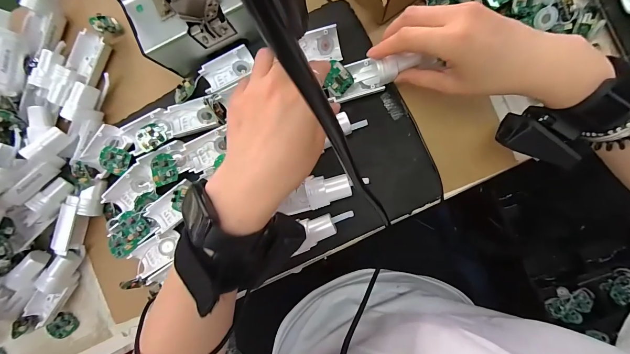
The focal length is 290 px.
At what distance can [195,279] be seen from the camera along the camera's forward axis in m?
0.20

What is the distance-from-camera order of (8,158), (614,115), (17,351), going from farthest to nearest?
(17,351) → (8,158) → (614,115)

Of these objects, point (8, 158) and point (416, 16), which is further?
point (8, 158)

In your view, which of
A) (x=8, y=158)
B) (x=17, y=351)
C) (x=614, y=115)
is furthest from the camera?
(x=17, y=351)

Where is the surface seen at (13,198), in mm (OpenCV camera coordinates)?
(-315, 22, 306)

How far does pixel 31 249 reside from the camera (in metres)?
0.36

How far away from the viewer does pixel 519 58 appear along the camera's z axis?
0.705 ft

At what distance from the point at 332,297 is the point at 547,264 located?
1.242 ft

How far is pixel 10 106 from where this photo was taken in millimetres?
337

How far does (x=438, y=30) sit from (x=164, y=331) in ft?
1.01

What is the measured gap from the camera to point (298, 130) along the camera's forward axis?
8.02 inches

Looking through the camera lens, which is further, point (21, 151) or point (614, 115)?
point (21, 151)

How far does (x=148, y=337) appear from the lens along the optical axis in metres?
0.22

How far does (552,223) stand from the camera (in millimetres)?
450

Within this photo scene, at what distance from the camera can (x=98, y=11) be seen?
35.0cm

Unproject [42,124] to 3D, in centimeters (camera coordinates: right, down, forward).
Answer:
(-31.5, -6.0, 33.9)

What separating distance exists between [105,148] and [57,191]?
7.6cm

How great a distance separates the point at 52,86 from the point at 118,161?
0.12 meters

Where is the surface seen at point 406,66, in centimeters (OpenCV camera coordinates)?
(8.5, -10.3, 27.2)

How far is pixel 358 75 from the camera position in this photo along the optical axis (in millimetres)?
295

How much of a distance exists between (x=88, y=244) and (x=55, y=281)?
0.161 feet

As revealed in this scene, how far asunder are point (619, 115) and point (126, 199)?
471 mm

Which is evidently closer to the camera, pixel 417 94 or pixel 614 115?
pixel 614 115
